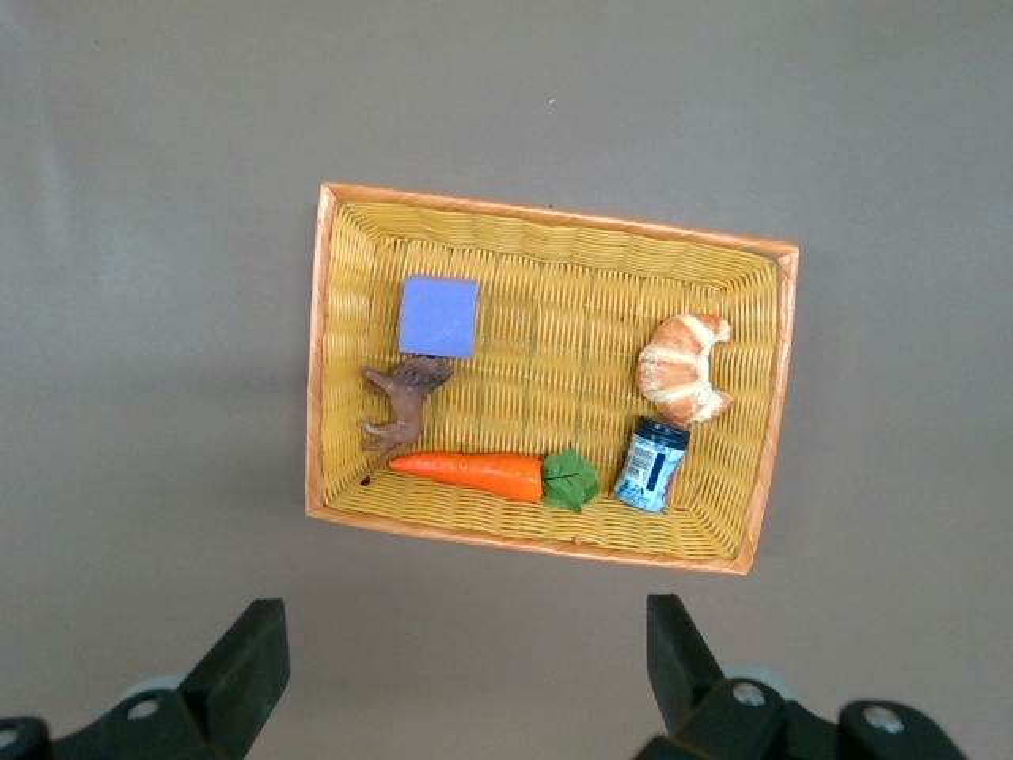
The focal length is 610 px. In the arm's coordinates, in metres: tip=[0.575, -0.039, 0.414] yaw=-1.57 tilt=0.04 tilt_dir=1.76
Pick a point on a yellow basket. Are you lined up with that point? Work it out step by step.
Yellow basket: pixel (554, 212)
Going straight down, the gripper lands at: (510, 393)
Offset right in the image ≈ 0.039 m
Offset up in the image ≈ 0.152 m
Image right, in the arm's axes = (cos(yaw), sin(yaw)) = (cos(-1.57), sin(-1.57)) = (0.001, -1.000)
Image up, in the arm's axes = (-sin(yaw), cos(yaw)) = (1.000, 0.001)
Move = offset right * image right + offset up * image up = 0.039 * (0.001, -1.000) + 0.152 * (1.000, 0.001) = (0.152, -0.039) m
New position = tip + move = (0.575, -0.039) + (0.152, -0.039) = (0.727, -0.078) m
Length of the move = sqrt(0.152^2 + (-0.039)^2) = 0.157 m
Lined up (within 0.02 m)? 0.157 >= 0.02, so no
